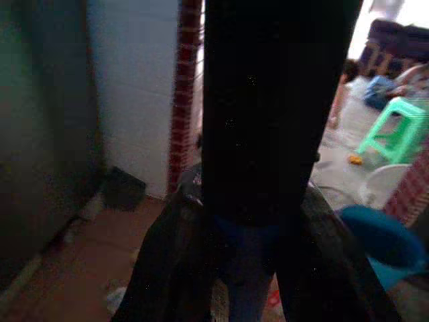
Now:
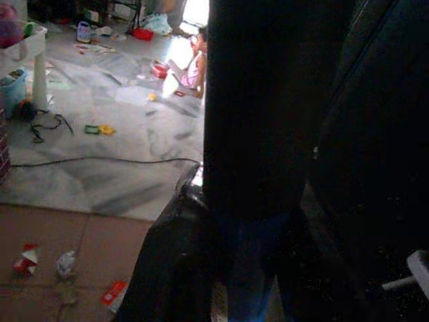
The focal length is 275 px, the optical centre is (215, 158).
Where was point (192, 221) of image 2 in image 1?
on the gripper
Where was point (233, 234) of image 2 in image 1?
on the gripper
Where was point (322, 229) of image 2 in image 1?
on the gripper
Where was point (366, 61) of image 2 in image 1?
out of view
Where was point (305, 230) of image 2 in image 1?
on the gripper
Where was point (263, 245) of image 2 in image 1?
on the gripper
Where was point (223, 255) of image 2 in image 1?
on the gripper
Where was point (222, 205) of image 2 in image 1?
on the gripper
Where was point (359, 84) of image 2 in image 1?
out of view
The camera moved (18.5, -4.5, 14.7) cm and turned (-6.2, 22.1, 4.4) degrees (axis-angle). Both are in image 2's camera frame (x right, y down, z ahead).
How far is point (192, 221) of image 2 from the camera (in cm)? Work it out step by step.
Match in image 1: it moves with the camera, so can't triangulate
Estimated depth ≈ 5.9 cm
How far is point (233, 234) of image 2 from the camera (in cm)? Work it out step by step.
Match in image 1: it moves with the camera, so can't triangulate
Estimated depth ≈ 6.6 cm
